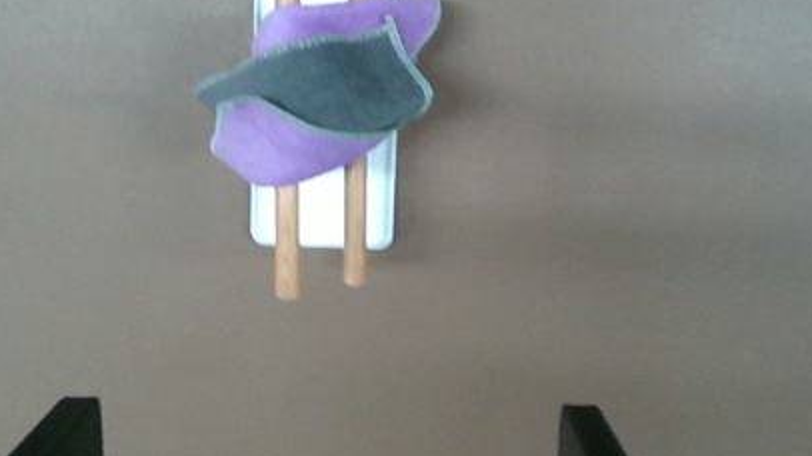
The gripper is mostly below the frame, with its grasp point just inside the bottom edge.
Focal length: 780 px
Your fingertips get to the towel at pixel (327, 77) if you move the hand 2.1cm to the left, 8.1cm up and 27.6cm forward.
